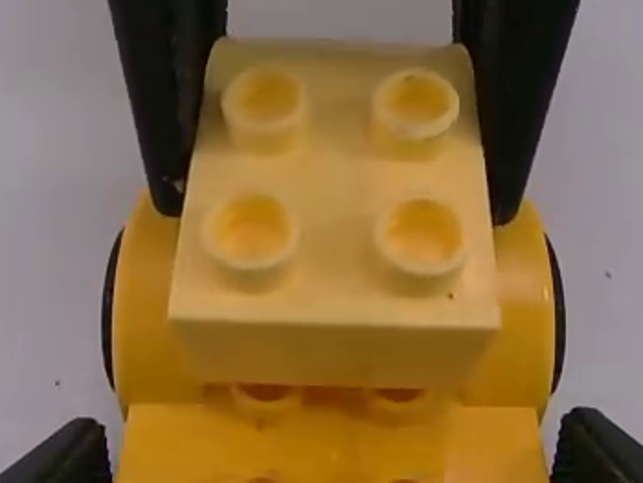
**Is the separation between the pale yellow plastic block at pixel x=335, y=179 and the tool tip below 0.059 metres? (Y/N)**
Y.

